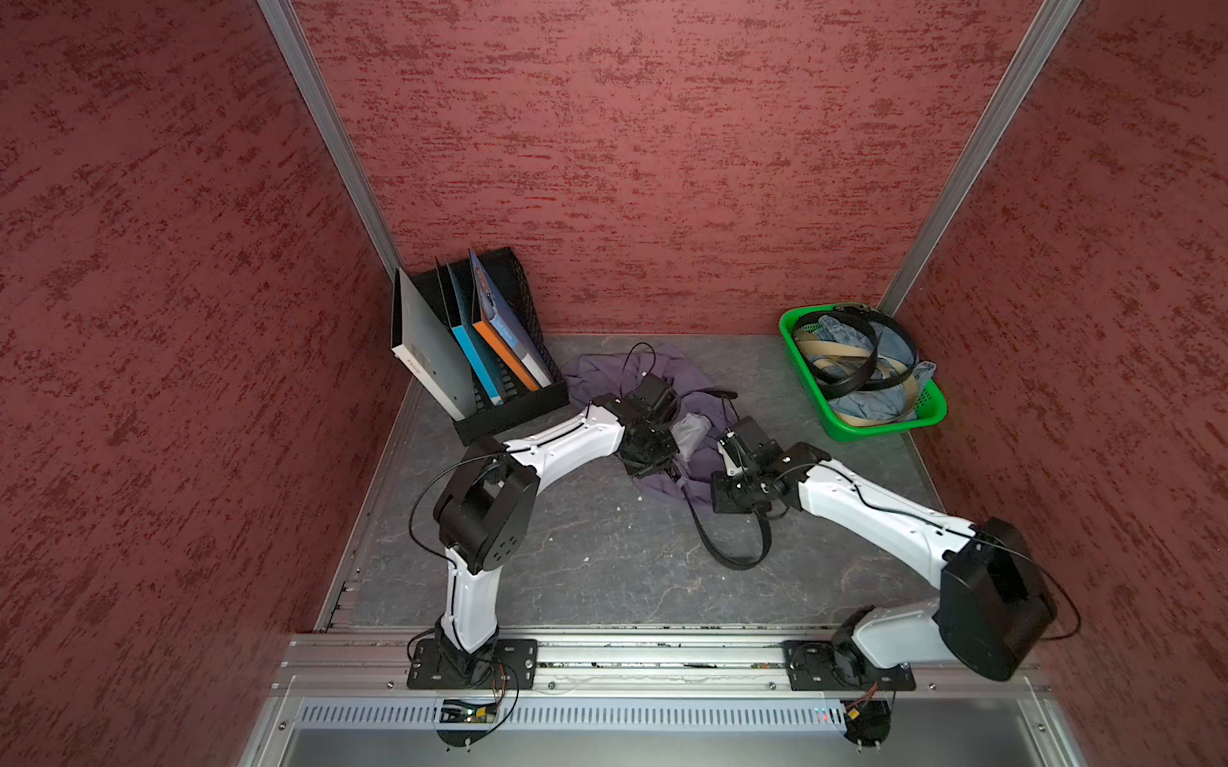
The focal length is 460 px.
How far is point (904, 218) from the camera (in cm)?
100.2
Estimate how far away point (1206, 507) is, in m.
0.54
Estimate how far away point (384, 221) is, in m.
1.00
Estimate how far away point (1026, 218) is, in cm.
78.9
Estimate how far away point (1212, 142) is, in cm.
54.2
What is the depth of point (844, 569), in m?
0.86
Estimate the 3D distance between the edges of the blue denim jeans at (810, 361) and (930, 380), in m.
0.25
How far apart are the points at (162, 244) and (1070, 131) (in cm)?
126.6
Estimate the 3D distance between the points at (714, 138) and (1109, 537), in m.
0.87
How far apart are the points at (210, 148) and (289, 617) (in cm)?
72.2
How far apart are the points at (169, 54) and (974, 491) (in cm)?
141.9
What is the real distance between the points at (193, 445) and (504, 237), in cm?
66.4
